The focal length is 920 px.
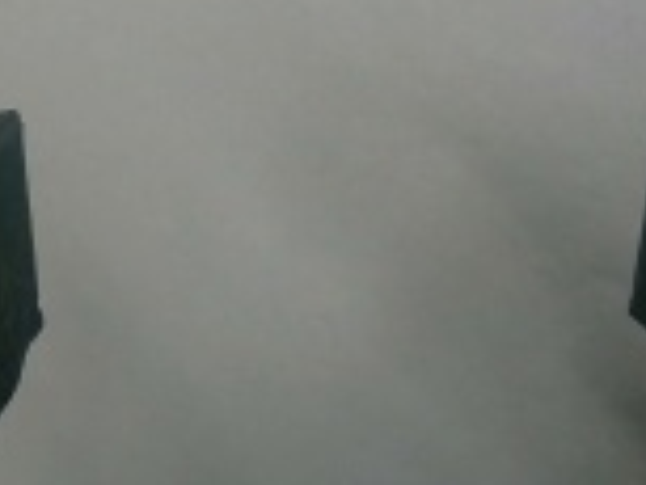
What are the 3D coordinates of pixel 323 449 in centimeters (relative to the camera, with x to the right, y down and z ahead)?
(0.0, 2.9, 13.1)

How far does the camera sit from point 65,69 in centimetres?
15.3

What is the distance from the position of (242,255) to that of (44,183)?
0.123 ft

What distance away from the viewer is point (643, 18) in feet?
0.431

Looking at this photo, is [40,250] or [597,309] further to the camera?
[40,250]

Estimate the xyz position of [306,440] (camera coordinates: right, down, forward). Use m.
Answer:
(-0.003, 0.028, 0.132)

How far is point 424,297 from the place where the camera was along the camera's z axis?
0.432ft

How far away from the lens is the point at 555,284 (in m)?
0.128

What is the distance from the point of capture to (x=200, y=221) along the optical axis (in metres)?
0.142

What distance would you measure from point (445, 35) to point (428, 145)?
0.057 feet

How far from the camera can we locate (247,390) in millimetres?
135

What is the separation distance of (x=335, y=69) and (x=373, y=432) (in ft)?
0.179

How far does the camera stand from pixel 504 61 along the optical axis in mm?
135

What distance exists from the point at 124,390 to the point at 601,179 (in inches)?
3.00

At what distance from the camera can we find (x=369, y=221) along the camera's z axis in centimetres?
13.6

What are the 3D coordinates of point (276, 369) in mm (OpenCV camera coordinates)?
(-7, 18, 135)

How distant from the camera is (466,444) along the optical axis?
127 millimetres

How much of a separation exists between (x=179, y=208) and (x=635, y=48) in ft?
0.234

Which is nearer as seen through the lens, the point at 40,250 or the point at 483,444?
the point at 483,444

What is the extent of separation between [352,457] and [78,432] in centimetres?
4.3
